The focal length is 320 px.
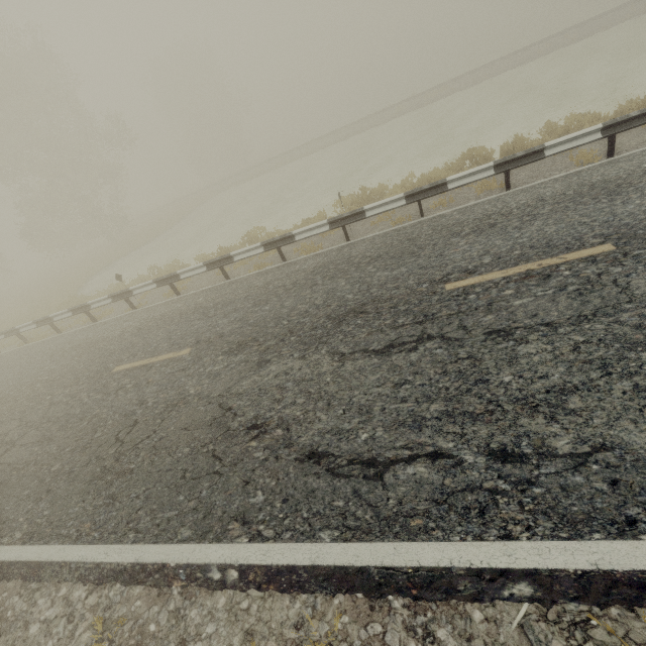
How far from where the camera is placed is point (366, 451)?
3.46 m

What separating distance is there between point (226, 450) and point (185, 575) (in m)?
1.32

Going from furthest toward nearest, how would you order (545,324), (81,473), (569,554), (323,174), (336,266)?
(323,174)
(336,266)
(81,473)
(545,324)
(569,554)

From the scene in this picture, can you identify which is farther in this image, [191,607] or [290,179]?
[290,179]

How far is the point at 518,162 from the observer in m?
7.09

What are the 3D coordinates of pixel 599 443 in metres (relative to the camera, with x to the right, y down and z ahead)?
(2.32, 1.01, 2.72)

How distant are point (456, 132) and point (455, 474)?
2047 centimetres

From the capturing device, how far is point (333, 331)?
538 centimetres

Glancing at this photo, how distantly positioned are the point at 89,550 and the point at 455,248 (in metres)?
7.06

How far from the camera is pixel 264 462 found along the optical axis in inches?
152

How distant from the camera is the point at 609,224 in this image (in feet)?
16.1

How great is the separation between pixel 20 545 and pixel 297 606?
4.21 m

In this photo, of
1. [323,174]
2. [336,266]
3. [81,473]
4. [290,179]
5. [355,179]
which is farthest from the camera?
[290,179]

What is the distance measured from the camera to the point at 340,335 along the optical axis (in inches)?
205

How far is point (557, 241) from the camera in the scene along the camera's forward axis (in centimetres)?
504

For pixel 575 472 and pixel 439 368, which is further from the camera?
pixel 439 368

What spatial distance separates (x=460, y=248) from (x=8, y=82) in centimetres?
3328

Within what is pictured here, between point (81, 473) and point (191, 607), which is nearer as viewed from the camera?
point (191, 607)

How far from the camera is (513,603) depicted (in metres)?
2.28

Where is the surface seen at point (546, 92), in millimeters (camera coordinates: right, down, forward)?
(12524, -12920, 18094)

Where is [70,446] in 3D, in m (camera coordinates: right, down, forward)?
(-4.45, 2.17, 5.68)
